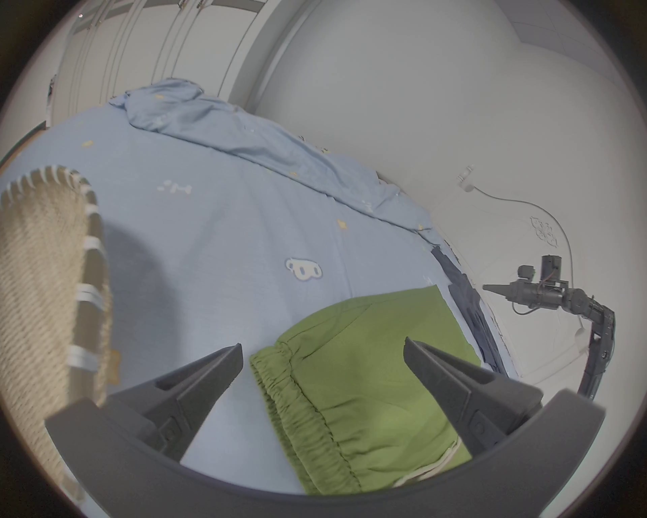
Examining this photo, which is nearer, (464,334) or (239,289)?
(239,289)

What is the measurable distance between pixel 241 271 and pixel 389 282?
10.56 inches

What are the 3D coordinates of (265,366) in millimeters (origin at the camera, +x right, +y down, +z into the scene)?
(-43, 80, 114)

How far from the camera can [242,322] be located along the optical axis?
0.148 metres

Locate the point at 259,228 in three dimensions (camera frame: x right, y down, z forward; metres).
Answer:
(-0.089, -0.043, 0.237)

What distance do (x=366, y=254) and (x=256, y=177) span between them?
0.896 feet

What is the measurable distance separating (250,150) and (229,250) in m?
0.296

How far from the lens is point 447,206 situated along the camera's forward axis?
113.0 cm

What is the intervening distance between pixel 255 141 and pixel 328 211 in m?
0.253

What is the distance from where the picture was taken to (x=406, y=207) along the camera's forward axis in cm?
68.5

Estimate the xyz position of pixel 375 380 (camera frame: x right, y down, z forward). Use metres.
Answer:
(0.056, 0.130, 0.159)

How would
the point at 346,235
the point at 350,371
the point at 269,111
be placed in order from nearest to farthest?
the point at 350,371
the point at 346,235
the point at 269,111

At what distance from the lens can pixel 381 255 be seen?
387 millimetres

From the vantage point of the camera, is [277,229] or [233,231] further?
[277,229]

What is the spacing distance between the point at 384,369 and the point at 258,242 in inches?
8.66

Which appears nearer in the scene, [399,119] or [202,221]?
[202,221]

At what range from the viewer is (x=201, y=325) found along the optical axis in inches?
4.90

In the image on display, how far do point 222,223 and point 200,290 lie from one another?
10.1 cm

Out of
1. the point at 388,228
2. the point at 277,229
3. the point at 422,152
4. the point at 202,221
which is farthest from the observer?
the point at 422,152

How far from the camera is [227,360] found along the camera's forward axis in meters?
0.073

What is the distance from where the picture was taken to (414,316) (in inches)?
11.11

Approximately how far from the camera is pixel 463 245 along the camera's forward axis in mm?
984

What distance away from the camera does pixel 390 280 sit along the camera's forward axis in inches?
13.27
